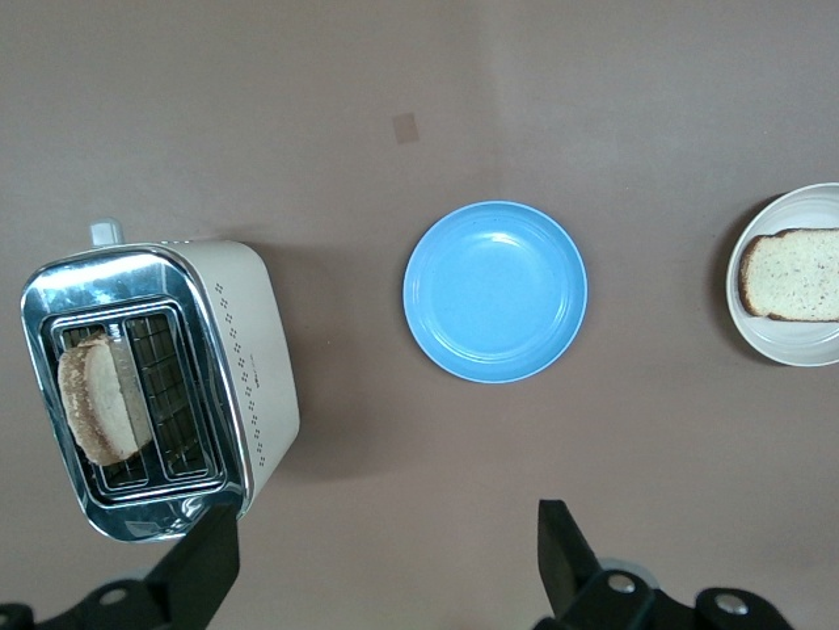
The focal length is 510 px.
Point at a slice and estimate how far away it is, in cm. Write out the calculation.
Position in the image: (791, 265)
Endpoints: (789, 230), (789, 320)
Size in pixels = 320 - 230 = 90 px
True size: about 9.9 cm
Depth = focal length * true size / size in pixels = 510 * 9.9 / 90 = 56.1 cm
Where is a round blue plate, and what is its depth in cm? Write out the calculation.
Position in the image: (496, 289)
Endpoints: (404, 292), (586, 292)
Size in pixels = 586 - 404 = 182 px
True size: about 20.0 cm
Depth = focal length * true size / size in pixels = 510 * 20.0 / 182 = 56.0 cm
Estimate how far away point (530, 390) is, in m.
0.595
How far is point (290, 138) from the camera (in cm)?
54.9
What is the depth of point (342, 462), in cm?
61.3
